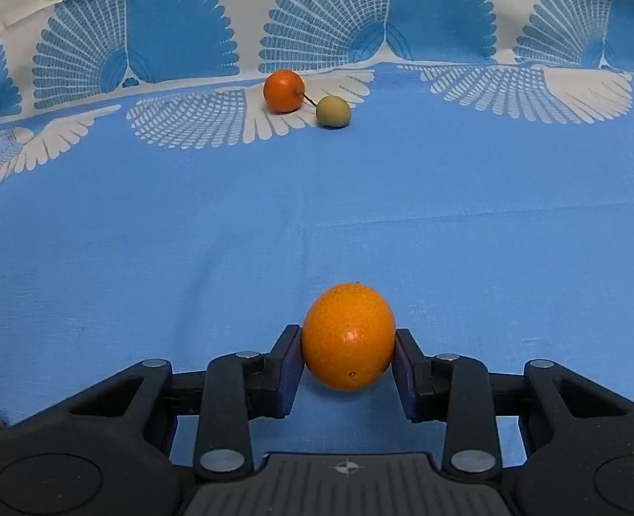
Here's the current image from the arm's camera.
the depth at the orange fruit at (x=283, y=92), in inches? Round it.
14 in

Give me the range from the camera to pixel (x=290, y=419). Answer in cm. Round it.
16 cm

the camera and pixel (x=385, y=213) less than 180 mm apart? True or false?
False

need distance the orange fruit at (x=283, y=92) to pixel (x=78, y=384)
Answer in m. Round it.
0.28 m

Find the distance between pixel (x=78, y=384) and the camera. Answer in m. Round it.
0.18 m

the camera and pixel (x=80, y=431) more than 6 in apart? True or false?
False

